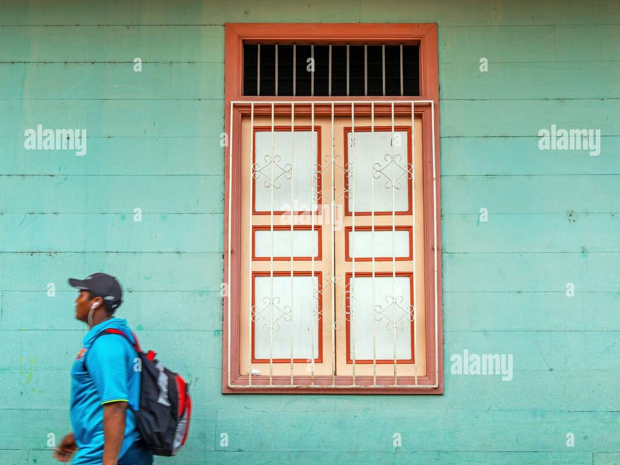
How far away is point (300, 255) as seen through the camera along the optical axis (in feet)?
16.5

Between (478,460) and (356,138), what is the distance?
228 centimetres

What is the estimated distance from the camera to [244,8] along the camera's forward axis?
5.11 metres

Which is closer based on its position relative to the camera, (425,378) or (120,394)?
(120,394)

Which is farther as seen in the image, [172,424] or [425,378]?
[425,378]

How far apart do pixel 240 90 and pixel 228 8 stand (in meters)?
0.59

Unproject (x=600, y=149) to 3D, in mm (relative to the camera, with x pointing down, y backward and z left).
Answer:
(-563, -5008, -1966)

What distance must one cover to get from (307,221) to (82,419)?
210 centimetres

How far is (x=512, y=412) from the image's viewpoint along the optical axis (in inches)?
189

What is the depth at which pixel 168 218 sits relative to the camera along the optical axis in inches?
195

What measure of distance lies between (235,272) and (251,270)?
137mm

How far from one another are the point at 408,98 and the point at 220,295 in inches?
72.5

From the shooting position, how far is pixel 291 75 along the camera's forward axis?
16.9 ft

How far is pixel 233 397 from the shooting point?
4816 mm

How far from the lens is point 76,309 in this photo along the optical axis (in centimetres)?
390

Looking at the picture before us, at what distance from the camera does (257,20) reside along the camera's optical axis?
201 inches

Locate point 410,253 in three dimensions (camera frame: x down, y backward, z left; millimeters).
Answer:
(143, -5021, -681)

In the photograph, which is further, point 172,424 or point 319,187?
point 319,187

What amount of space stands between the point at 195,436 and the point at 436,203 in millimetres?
2196

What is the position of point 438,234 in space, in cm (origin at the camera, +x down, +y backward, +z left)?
(1, -490, -85)

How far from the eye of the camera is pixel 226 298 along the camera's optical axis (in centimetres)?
488
